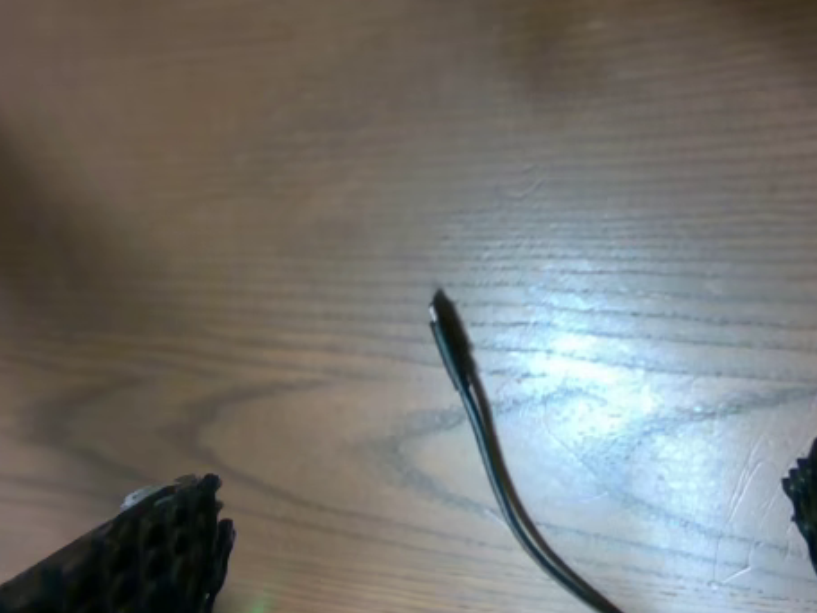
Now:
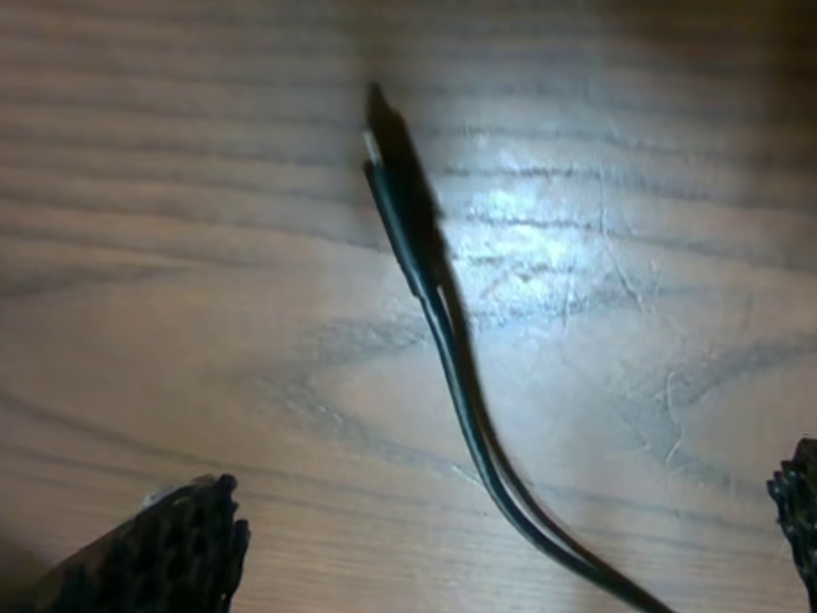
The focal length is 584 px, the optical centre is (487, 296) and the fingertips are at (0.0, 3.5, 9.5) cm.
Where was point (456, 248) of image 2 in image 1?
[482, 365]
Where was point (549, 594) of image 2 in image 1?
out of view
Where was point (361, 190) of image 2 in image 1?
[430, 335]
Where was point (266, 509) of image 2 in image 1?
[367, 548]
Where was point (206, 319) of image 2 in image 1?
[342, 410]
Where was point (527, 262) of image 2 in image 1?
[518, 372]
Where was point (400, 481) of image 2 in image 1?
[455, 522]
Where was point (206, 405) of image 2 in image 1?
[336, 468]
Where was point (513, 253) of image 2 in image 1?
[511, 367]
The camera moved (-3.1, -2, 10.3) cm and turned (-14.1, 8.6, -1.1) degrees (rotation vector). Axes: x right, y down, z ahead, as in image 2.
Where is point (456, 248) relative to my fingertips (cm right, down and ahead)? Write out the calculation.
Same point in image 1: (482, 365)
Lens distortion: small
Corrected for the turn = (482, 365) rotated by (14.1, -8.6, 1.1) degrees = (393, 219)
Parallax in x = 393 - 456 = -63 px
Pixels from centre = 393 - 487 = -94 px
Depth = (focal length × move right - pixels from centre × move ahead) / parallax = (584 × (-3.1) - (-94) × 10.3) / (-63) = (-1810.4 - (-968.2)) / (-63) = -842.2 / (-63) = 13.4 cm
Right of the camera = (x - centre x) × depth / focal length = (456 - 487) × 13.4 / 584 = -0.7 cm
Down from the camera = (y - centre y) × depth / focal length = (248 - 296) × 13.4 / 584 = -1.1 cm
From the fingertips = (right, down, depth) - fingertips = (-0.7, -1.1, 13.4) - (0.0, 3.5, 9.5) = (-0.7, -4.6, 3.9) cm
Would the fingertips close on that exact spot? no
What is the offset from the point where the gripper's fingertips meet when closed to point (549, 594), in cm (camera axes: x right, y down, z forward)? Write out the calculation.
Same point in image 1: out of view, so can't triangulate
Estimated depth ≈ 19.5 cm
Right of the camera = (x - centre x) × depth / focal length = (549 - 487) × 19.5 / 584 = 2.1 cm
Down from the camera = (y - centre y) × depth / focal length = (594 - 296) × 19.5 / 584 = 10.0 cm
From the fingertips = (right, down, depth) - fingertips = (2.1, 10.0, 19.5) - (0.0, 3.5, 9.5) = (2.1, 6.5, 10.0) cm
Would the fingertips close on that exact spot? no
